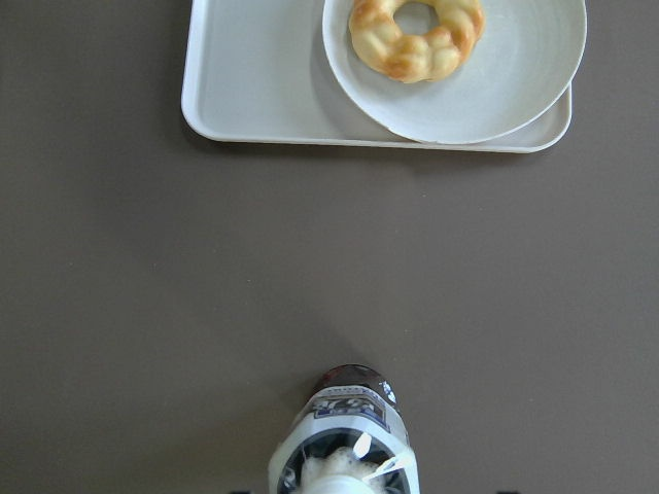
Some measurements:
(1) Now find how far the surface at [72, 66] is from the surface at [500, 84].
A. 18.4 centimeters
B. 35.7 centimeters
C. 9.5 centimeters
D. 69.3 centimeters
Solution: B. 35.7 centimeters
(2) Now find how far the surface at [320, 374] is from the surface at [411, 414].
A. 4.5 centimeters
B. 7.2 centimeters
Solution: B. 7.2 centimeters
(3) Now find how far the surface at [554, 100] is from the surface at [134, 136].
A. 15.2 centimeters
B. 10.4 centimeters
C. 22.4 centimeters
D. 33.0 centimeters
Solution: D. 33.0 centimeters
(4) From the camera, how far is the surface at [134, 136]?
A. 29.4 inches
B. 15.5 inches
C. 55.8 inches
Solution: B. 15.5 inches
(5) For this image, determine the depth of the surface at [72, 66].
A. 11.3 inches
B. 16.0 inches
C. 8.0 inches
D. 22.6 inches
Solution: B. 16.0 inches
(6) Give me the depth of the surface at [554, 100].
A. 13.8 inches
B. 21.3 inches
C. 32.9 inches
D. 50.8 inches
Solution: A. 13.8 inches
